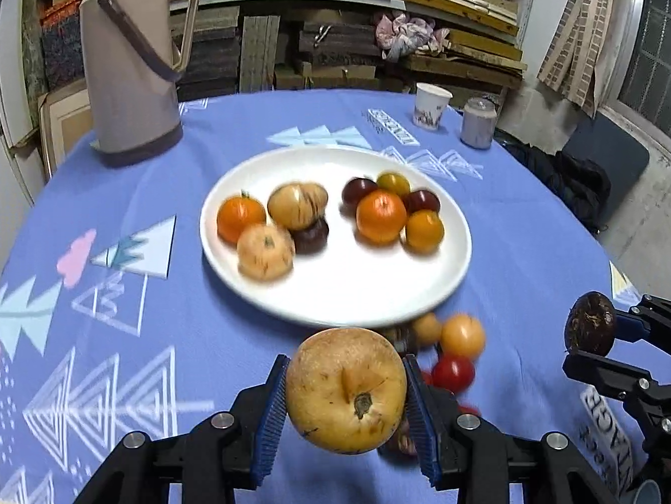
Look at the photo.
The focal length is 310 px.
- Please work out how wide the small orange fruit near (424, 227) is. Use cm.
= 3.6
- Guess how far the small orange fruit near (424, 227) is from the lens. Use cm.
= 26.9
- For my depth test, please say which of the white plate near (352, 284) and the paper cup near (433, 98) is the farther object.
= paper cup
